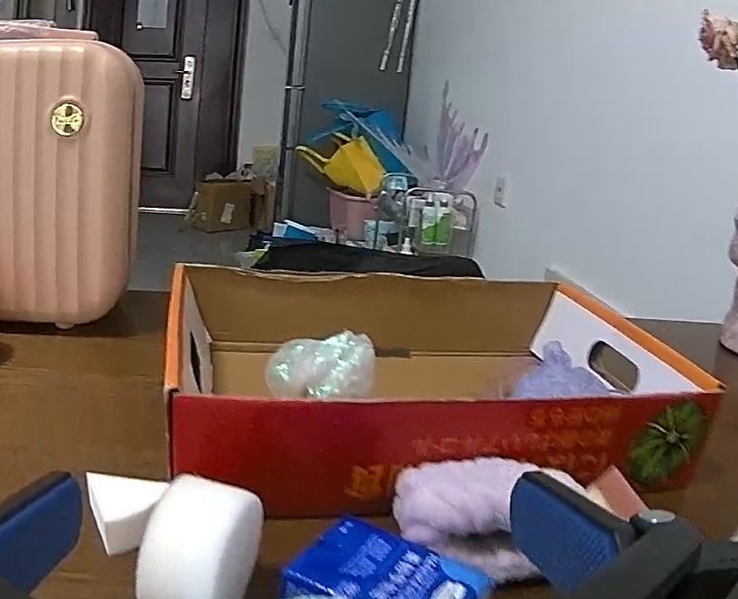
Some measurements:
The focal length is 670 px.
Would the surface at [328, 215] be farther from the viewpoint than the surface at [717, 527]?
yes
Quick check: how far is the surface at [340, 9] from the surface at [717, 527]? A rough figure will do. Tell me briefly.
About 3.0 metres apart.
From the camera's point of view, is the surface at [458, 415] more than 0.23 metres away?
yes
Checking: how far is the surface at [366, 94] from the surface at [232, 27]? A rough figure will do. Tell me briefly.
Just about 1.9 metres.
How much more remote from the camera is the surface at [232, 27] than the surface at [495, 115]? A rough figure will do. Answer in a sentence.
I'd say 2.4 metres.
Calculate the distance from the surface at [495, 115] to the surface at [458, 415]. A rough figure will do. Tell me briefly.
Looks like 1.9 metres.
Quick sanity check: the surface at [366, 94] more than 6 metres out from the camera?
no
